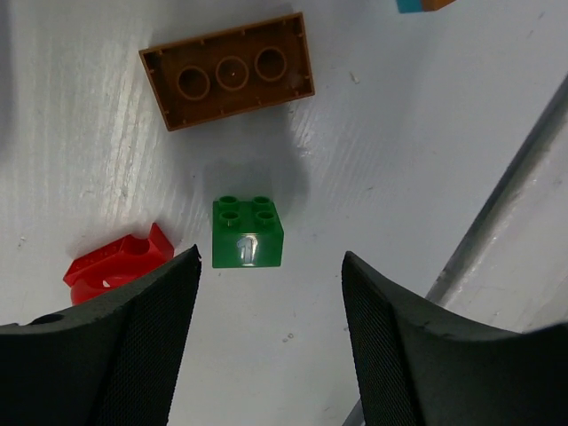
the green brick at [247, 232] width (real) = 3.1 cm.
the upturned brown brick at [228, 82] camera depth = 14.2 cm.
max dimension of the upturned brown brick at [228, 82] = 6.4 cm.
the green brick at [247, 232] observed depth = 15.4 cm.
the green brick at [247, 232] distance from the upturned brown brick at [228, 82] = 6.4 cm.
